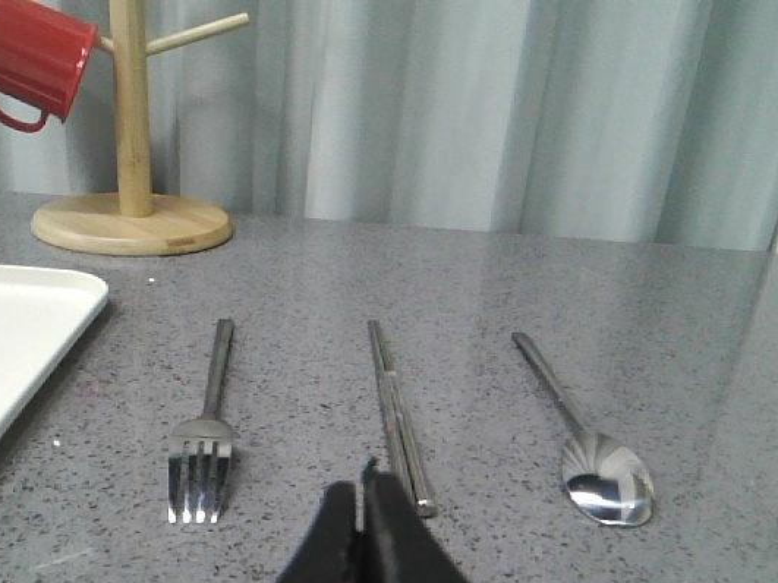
To nest the spoon near (x=608, y=484) onto the fork near (x=201, y=443), which horizontal direction must the spoon near (x=608, y=484) move as the camera sees it: left or right? Format: JSON
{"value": "left"}
On which side of the spoon near (x=608, y=484), left or right as the camera sees it, should a brace go so it doesn't tip when the gripper pulls it sideways? Format: JSON
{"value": "left"}
